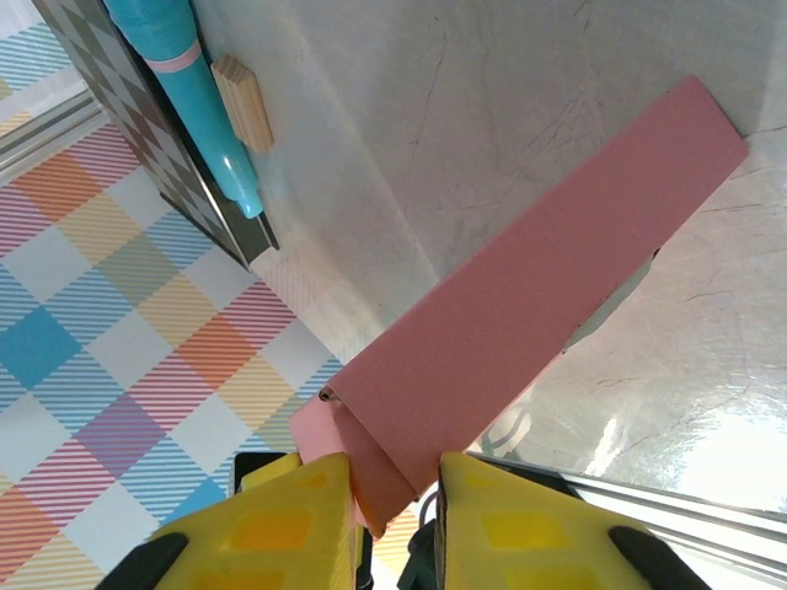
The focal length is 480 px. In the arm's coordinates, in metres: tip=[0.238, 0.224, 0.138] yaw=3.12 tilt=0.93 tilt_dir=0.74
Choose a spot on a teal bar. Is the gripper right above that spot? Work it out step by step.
Teal bar: pixel (185, 86)
Spot straight below the gripper: (401, 472)
Error right in the image ≈ -0.283 m
Error up in the image ≈ -0.105 m (measured in the arm's xy plane; from this camera angle, the point appears above the landing spot)
Image right, in the arm's axes = (cos(yaw), sin(yaw)) = (cos(3.12), sin(3.12)) = (-1.000, 0.022)
Image up, in the arm's axes = (-sin(yaw), cos(yaw)) = (-0.022, -1.000)
Move = error right × image right + error up × image up = -0.283 × (-1.000, 0.022) + (-0.105) × (-0.022, -1.000) = (0.285, 0.099) m
New position = tip + move = (0.238, 0.224) + (0.285, 0.099) = (0.523, 0.323) m
Length of the move = √(0.285² + 0.099²) = 0.302 m
Lined up (within 0.02 m)? 0.302 ≥ 0.02, so no
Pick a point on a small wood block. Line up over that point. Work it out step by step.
Small wood block: pixel (242, 105)
Spot straight below the gripper: (401, 472)
Error right in the image ≈ -0.242 m
Error up in the image ≈ -0.108 m (measured in the arm's xy plane; from this camera angle, the point appears above the landing spot)
Image right, in the arm's axes = (cos(yaw), sin(yaw)) = (cos(3.12), sin(3.12)) = (-1.000, 0.022)
Image up, in the arm's axes = (-sin(yaw), cos(yaw)) = (-0.022, -1.000)
Move = error right × image right + error up × image up = -0.242 × (-1.000, 0.022) + (-0.108) × (-0.022, -1.000) = (0.244, 0.103) m
New position = tip + move = (0.238, 0.224) + (0.244, 0.103) = (0.482, 0.327) m
Length of the move = √(0.244² + 0.103²) = 0.265 m
Lined up before the move (within 0.02 m)? 0.265 ≥ 0.02, so no
